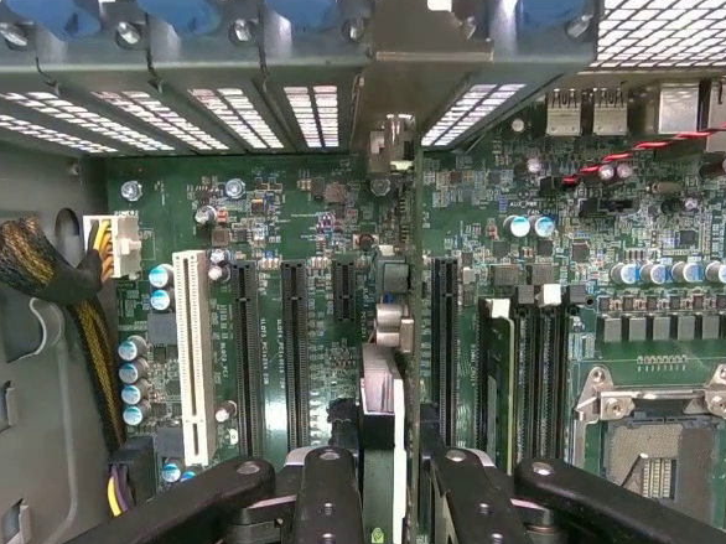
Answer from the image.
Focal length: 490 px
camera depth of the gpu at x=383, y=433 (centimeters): 12.2
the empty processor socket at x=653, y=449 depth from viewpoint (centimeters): 21.0
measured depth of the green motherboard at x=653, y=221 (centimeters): 20.3
